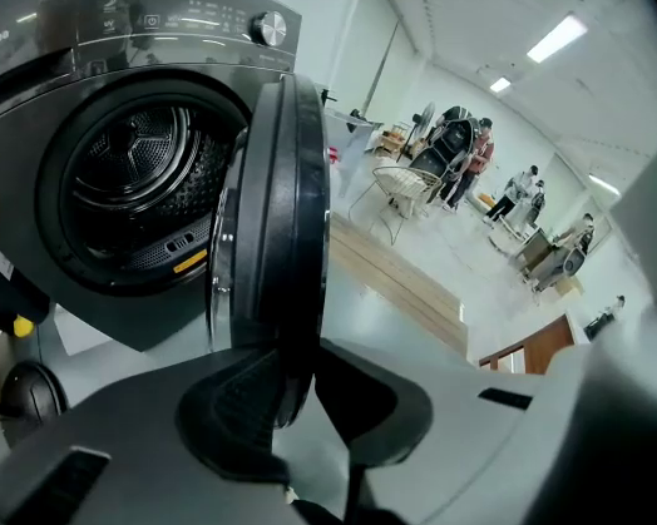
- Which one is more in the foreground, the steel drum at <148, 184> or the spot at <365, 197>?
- Looking at the steel drum at <148, 184> and the spot at <365, 197>, the camera sits closer to the steel drum at <148, 184>.
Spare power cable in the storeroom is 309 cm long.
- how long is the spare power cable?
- 309 cm
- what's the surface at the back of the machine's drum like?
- It's dotted with lots of small holes.
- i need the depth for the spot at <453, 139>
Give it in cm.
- Seen from the camera, the spot at <453, 139> lies at a depth of 138.6cm.
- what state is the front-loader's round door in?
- It's swung open.
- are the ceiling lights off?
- No, they're lit.
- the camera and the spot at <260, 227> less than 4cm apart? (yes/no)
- No
